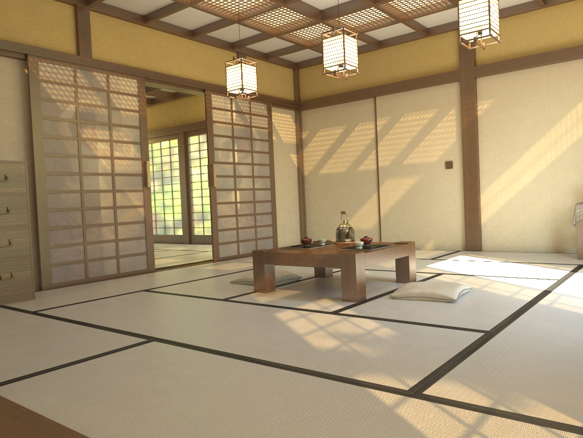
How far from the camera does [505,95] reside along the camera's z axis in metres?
6.29

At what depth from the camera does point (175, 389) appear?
6.74 ft

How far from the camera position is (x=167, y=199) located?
34.6 feet

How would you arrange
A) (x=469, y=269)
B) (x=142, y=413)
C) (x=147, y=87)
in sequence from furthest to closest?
(x=147, y=87) → (x=469, y=269) → (x=142, y=413)

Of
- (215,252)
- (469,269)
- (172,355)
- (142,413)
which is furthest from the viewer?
(215,252)

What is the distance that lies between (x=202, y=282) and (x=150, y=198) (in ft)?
4.91

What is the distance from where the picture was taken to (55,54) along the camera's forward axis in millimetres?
5064

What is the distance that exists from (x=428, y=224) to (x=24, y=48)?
5247 millimetres

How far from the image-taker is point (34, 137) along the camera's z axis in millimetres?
4848

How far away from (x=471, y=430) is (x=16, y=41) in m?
5.14

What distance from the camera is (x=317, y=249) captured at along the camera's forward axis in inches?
164

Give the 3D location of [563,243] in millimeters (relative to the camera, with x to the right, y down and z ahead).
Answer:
(3225, 293, 5976)

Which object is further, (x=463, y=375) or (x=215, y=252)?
(x=215, y=252)

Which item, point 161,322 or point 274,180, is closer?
point 161,322

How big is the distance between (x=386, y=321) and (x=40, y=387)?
1.85 metres

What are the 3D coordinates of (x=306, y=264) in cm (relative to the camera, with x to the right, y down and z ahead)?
(12, 35, 388)

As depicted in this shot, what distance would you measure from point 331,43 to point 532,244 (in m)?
3.73

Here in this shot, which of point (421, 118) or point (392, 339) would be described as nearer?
point (392, 339)

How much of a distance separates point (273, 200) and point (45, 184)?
3436mm

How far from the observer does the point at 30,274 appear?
433 centimetres

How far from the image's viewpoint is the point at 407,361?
7.43 ft

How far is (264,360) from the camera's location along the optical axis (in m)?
2.38

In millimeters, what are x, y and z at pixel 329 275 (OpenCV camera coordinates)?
(373, 549, 4896)
